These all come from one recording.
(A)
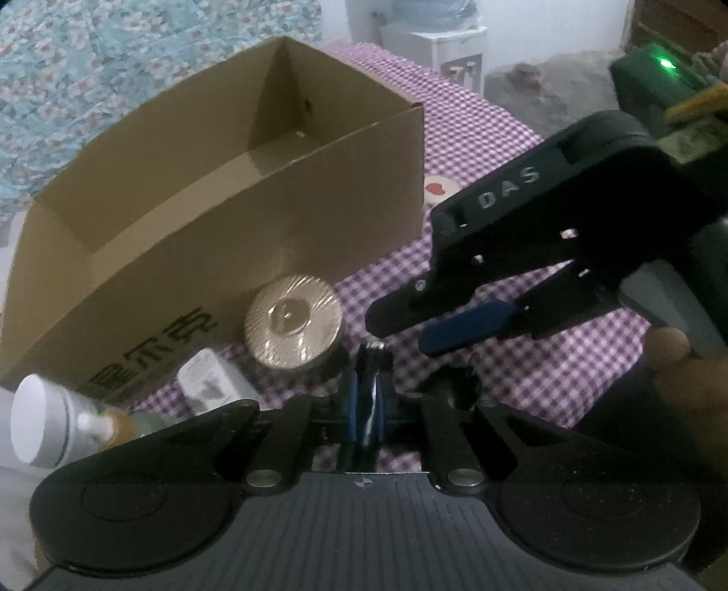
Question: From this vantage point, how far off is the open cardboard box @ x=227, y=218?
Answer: 142 mm or so.

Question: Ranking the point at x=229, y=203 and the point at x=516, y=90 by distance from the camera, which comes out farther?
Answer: The point at x=516, y=90, I'd say.

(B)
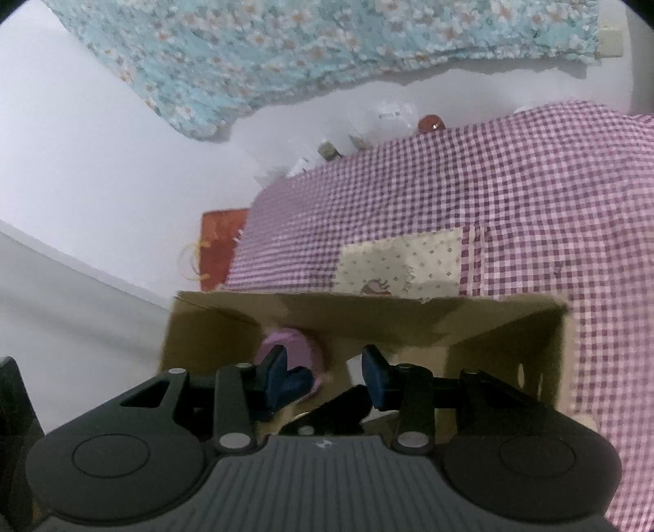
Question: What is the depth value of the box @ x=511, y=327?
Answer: Estimated at 127 mm.

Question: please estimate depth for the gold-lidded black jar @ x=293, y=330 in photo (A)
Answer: Its depth is about 177 mm.

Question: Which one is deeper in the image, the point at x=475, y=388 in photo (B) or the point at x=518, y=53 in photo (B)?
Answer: The point at x=518, y=53 in photo (B) lies farther out.

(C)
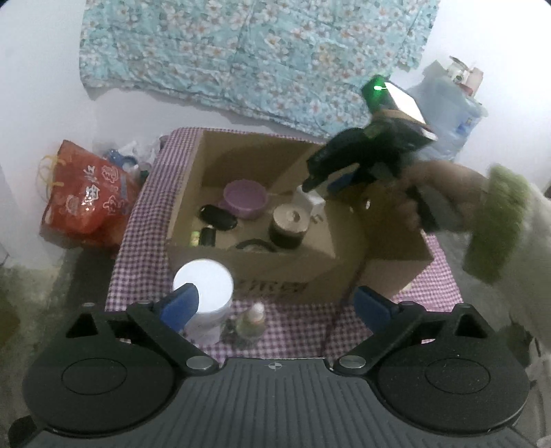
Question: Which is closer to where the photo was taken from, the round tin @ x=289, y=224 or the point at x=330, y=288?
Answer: The closer one is the point at x=330, y=288.

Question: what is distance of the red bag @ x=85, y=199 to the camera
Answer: Somewhere near 581 mm.

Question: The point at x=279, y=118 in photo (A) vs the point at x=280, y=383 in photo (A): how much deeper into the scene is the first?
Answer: by 106 mm

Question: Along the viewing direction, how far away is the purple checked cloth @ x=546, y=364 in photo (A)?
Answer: Around 189 mm.

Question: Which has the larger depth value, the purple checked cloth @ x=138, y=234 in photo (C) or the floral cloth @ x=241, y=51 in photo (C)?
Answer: My answer is the floral cloth.

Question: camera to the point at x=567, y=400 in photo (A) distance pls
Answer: Approximately 175 mm.

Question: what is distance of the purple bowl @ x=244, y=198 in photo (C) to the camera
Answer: I'd say 403 mm.

